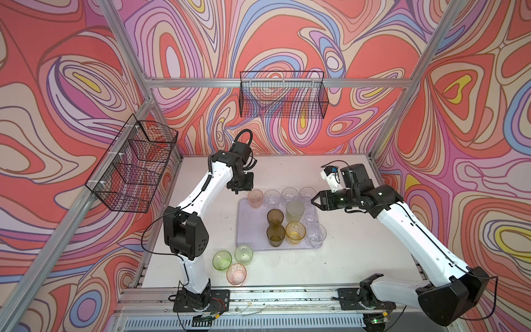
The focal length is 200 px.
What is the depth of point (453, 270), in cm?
40.1
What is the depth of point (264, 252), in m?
0.868
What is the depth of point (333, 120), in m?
1.098
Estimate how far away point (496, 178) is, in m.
0.585
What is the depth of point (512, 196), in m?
0.550
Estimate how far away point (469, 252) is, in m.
0.670
